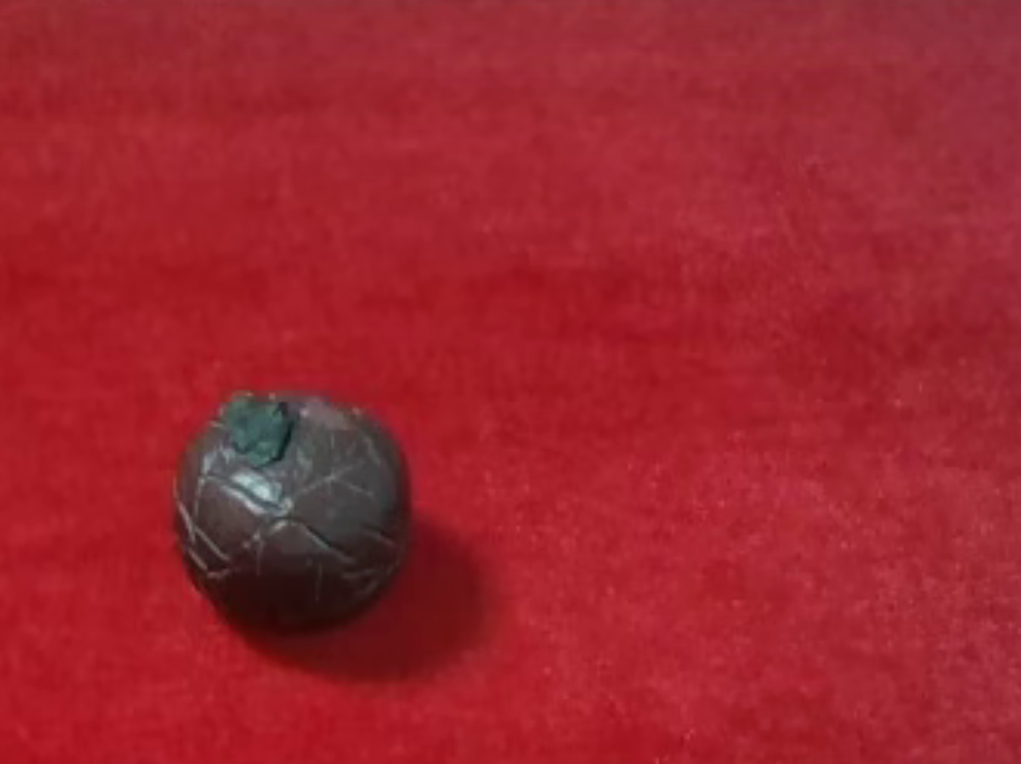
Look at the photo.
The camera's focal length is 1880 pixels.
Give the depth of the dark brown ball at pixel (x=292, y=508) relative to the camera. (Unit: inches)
Estimated at 17.1 inches.
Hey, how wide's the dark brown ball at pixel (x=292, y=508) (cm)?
I'd estimate 5.5 centimeters.
